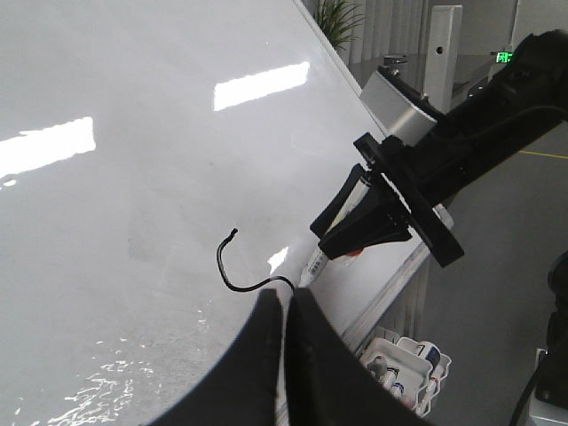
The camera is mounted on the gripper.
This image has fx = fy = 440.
What's the length of the vector from the surface at [130, 31] to the surface at [425, 297]? Answer: approximately 634 millimetres
Need to know if the surface at [475, 398] is further from the camera than the surface at [208, 250]. Return a boolean. Answer: true
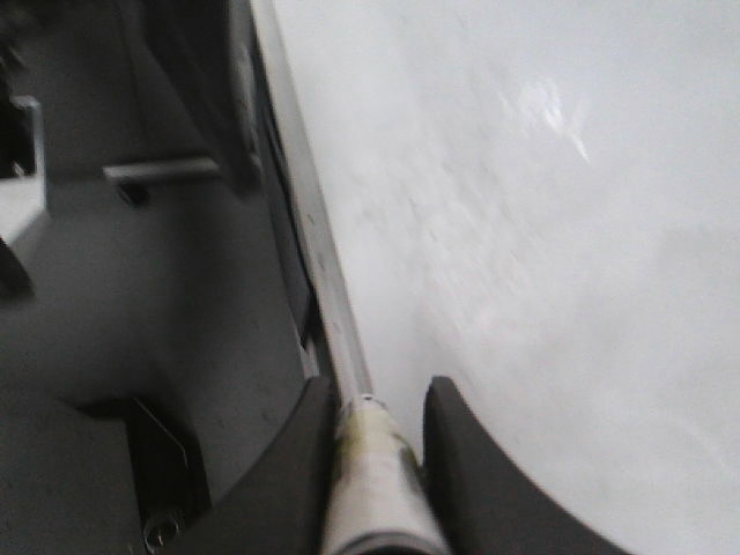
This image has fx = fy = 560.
What's the length of the vector from the surface at [280, 478] to the surface at [525, 197]? Answer: approximately 217 millimetres
Need to know if the surface at [280, 478] is further from the camera than the surface at [232, 252]. Return a boolean. Answer: false
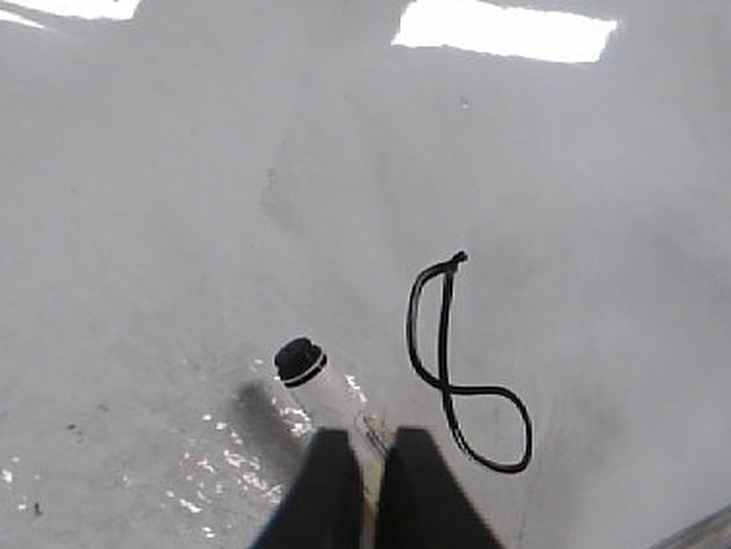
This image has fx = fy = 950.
What's the length of the vector from the surface at [171, 505] to the surface at [542, 292]? Answer: approximately 202 millimetres
Need to know if the surface at [109, 401] is further from the camera than the surface at [366, 165]. Return a boolean. Answer: false
